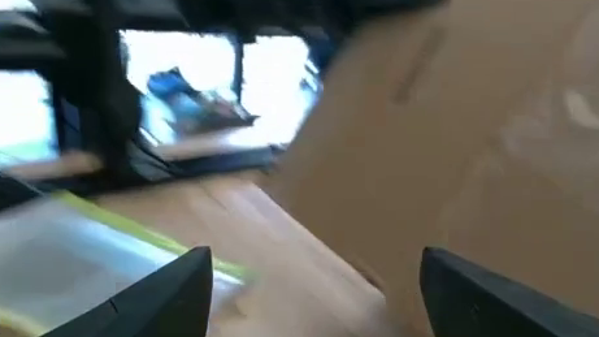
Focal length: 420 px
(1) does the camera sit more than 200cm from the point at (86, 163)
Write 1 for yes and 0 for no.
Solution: 0
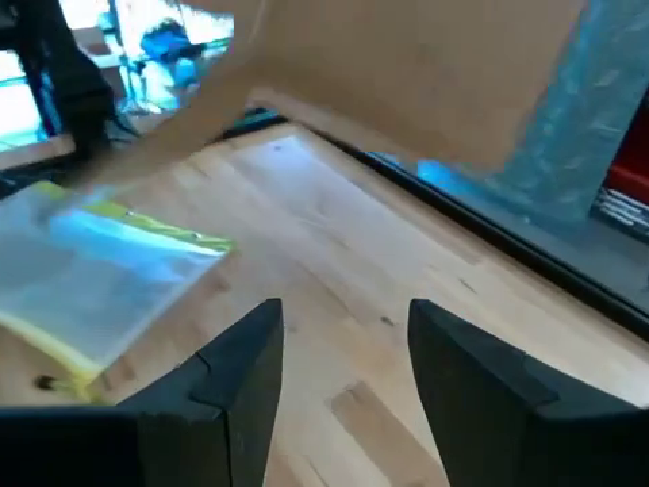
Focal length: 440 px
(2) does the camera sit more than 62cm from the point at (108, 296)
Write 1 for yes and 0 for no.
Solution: 0
